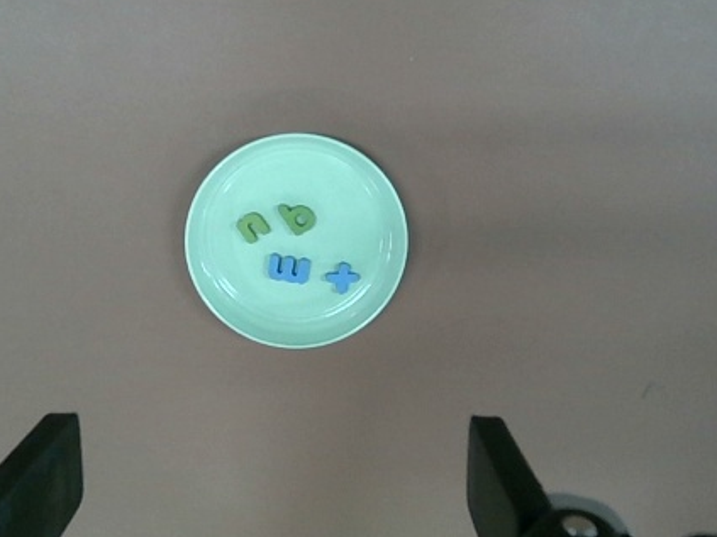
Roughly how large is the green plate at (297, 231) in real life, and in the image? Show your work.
True size ≈ 20.0 cm
Edges: (185, 241), (407, 241)
Size in pixels = 407 − 185 = 222 px
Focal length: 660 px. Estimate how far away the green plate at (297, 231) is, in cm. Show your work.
Distance = focal length × true size / size in pixels = 660 × 20.0 / 222 = 59.5 cm
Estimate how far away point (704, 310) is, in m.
0.643
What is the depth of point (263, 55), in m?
0.582
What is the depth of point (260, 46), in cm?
58.0
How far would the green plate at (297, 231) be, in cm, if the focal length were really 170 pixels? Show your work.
Distance = focal length × true size / size in pixels = 170 × 20.0 / 222 = 15.3 cm
